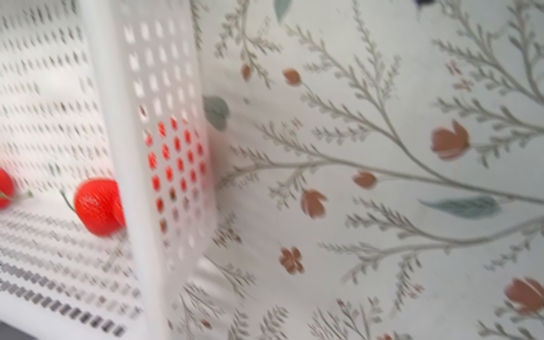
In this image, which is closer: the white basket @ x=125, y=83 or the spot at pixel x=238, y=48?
the white basket @ x=125, y=83
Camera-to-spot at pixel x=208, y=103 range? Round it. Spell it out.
twenty-eight centimetres
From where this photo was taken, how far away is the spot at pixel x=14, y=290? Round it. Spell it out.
twenty-nine centimetres
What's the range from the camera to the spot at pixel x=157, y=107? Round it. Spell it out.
twenty-two centimetres
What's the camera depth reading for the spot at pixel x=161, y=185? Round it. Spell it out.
twenty-two centimetres
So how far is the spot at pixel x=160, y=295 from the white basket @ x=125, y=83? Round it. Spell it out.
nine centimetres
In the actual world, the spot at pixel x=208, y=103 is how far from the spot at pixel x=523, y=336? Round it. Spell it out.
twenty centimetres
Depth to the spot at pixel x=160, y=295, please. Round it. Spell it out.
nineteen centimetres
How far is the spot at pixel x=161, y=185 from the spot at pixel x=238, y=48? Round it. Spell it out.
nine centimetres
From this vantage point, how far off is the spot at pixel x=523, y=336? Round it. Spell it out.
twenty-three centimetres
